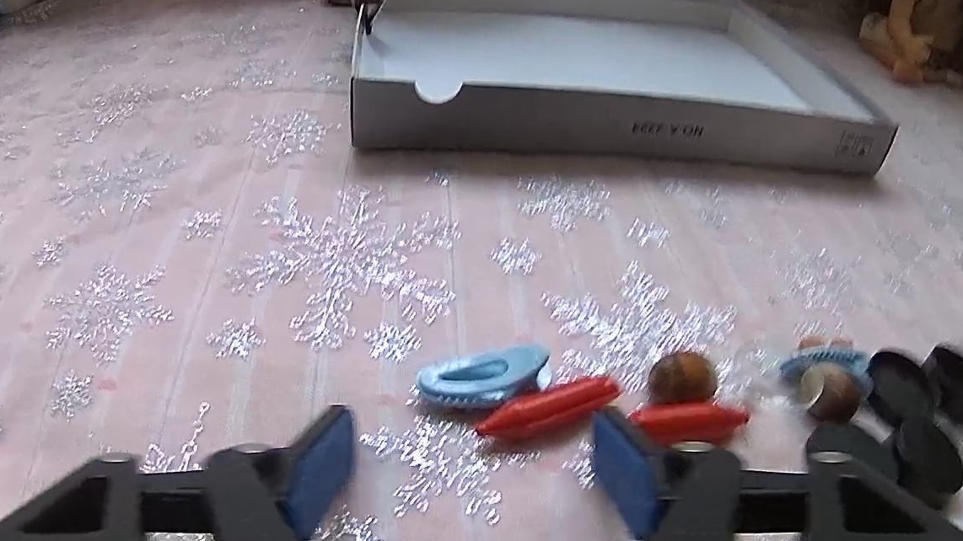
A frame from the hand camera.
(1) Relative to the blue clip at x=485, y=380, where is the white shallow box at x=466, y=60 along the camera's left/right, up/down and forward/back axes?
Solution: Left 0.9 centimetres, then up 15.9 centimetres, then forward 19.3 centimetres
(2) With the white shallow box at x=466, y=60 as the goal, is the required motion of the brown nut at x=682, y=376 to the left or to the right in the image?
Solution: Left
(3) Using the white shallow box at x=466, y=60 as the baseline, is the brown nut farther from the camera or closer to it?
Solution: Closer
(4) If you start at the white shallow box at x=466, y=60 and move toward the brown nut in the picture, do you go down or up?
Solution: Down
